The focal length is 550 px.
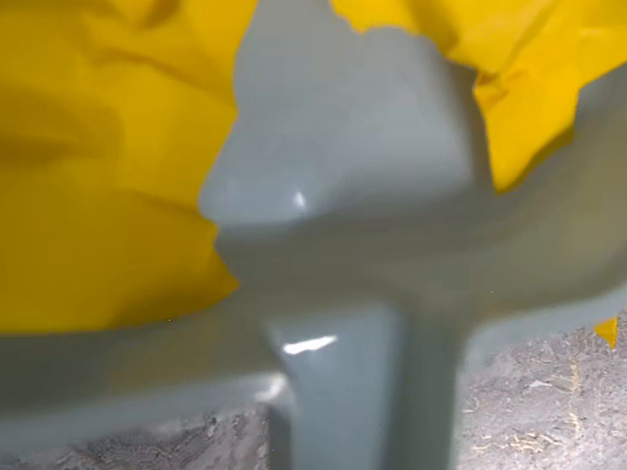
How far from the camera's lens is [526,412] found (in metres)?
0.376

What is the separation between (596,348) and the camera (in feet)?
1.224

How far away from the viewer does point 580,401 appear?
37.4cm

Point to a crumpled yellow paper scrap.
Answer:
(102, 72)

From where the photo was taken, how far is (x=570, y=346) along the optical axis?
374mm
